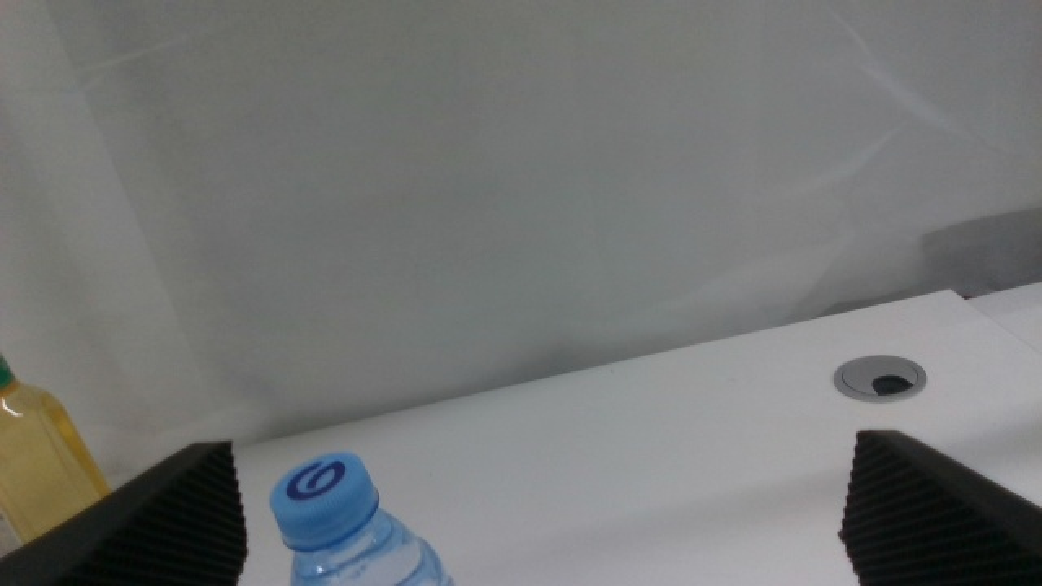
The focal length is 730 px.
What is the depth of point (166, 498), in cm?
9.8
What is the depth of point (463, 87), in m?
0.515
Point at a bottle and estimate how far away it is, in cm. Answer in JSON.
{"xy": [352, 544], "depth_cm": 22.5}
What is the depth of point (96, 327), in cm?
57.0
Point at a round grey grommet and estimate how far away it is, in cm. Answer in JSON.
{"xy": [876, 380], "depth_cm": 48.0}
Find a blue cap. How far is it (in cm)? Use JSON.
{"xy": [323, 495], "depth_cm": 22.4}
